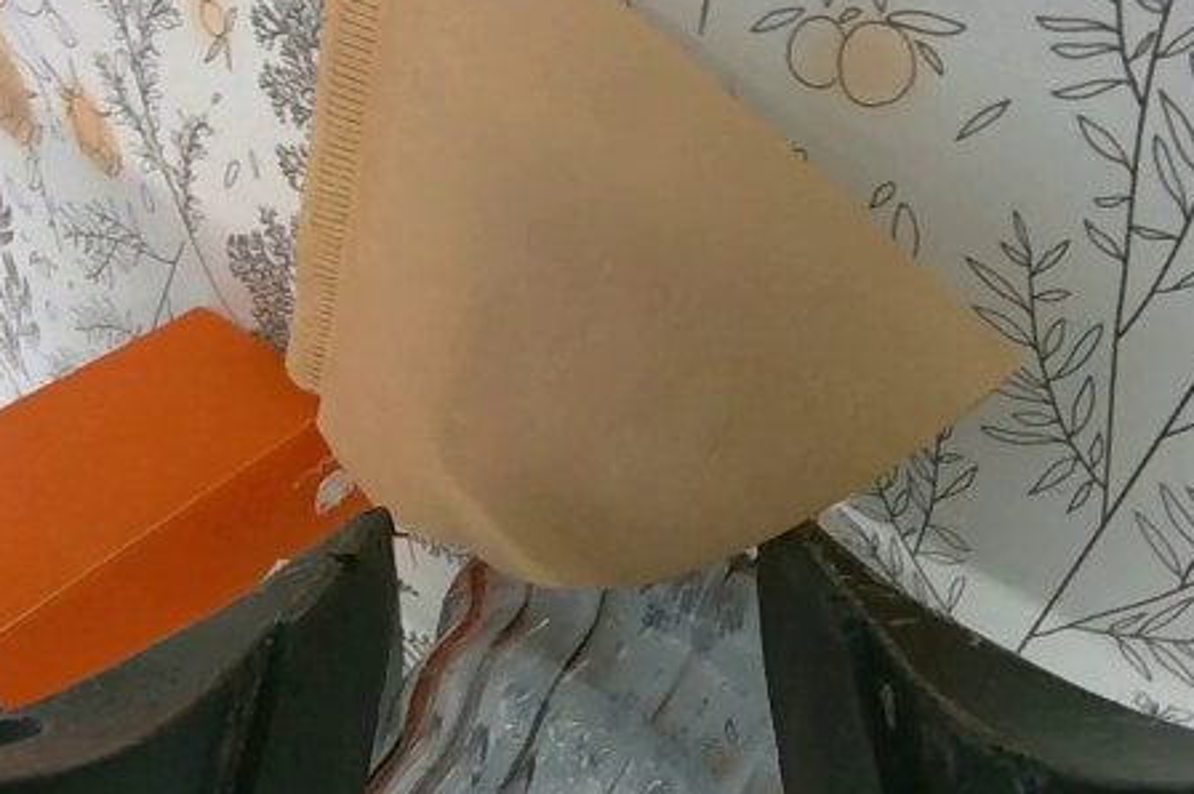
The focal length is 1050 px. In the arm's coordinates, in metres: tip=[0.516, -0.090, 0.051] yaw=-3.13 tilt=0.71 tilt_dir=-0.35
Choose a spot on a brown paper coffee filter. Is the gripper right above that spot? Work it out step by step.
Brown paper coffee filter: pixel (574, 265)
Where the gripper would land: (610, 504)
Gap right in the image: about -0.011 m
Gap up in the image: about 0.034 m
Image right, in the arm's axes = (cos(yaw), sin(yaw)) = (cos(-3.13), sin(-3.13)) = (-1.000, -0.012)
Image up, in the arm's axes = (-sin(yaw), cos(yaw)) = (0.012, -1.000)
Move = gap right * image right + gap up * image up = -0.011 * (-1.000, -0.012) + 0.034 * (0.012, -1.000) = (0.011, -0.034) m
New position = tip + move = (0.516, -0.090) + (0.011, -0.034) = (0.527, -0.124) m
Length of the move = sqrt(0.011^2 + (-0.034)^2) = 0.036 m
Lined up (within 0.02 m)? 0.036 >= 0.02, so no
